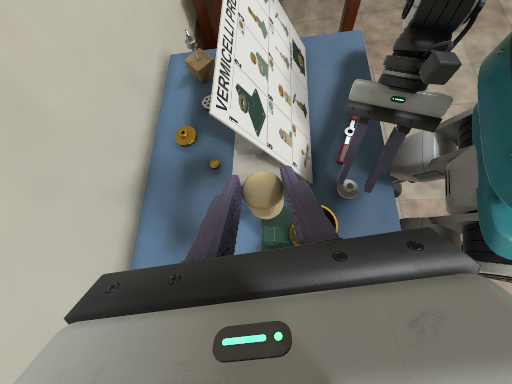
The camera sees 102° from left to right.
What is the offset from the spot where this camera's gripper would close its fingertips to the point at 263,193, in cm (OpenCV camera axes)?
(0.2, 1.2, -0.7)

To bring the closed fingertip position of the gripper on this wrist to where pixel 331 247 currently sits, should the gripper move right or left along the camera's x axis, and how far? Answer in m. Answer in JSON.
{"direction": "right", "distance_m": 0.022}

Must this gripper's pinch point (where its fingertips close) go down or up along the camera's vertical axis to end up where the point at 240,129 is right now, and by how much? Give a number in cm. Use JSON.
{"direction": "up", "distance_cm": 7.8}

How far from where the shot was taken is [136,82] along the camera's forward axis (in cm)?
53.6

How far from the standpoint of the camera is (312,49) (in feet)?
1.97

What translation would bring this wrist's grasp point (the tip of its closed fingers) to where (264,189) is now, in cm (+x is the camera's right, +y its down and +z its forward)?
(0.3, 0.8, -0.5)

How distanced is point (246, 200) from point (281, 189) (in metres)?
0.04

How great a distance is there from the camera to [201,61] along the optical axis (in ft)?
1.93

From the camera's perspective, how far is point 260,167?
50.7 cm

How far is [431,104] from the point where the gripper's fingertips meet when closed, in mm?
273

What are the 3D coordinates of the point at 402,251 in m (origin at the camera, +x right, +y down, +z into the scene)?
(0.047, 0.019, 0.066)

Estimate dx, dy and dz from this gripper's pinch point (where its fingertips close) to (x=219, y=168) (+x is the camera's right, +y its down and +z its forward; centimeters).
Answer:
(-9.8, -4.9, 31.8)

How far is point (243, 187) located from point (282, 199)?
0.04m

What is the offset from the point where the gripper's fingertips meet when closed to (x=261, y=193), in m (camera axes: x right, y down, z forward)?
(0.000, 0.012, -0.006)

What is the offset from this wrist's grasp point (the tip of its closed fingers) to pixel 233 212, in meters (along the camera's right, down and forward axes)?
(-0.021, 0.026, -0.057)

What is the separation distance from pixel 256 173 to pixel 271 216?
0.05 m

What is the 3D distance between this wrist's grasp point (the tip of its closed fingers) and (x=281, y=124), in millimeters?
227

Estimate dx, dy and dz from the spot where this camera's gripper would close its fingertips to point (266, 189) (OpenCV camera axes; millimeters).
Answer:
(5, 8, -6)

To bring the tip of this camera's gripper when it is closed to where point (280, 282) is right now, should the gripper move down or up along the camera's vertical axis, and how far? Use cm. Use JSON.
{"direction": "down", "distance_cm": 3.9}

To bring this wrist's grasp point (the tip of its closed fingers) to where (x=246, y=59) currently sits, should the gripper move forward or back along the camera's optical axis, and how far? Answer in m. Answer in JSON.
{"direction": "forward", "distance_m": 0.127}
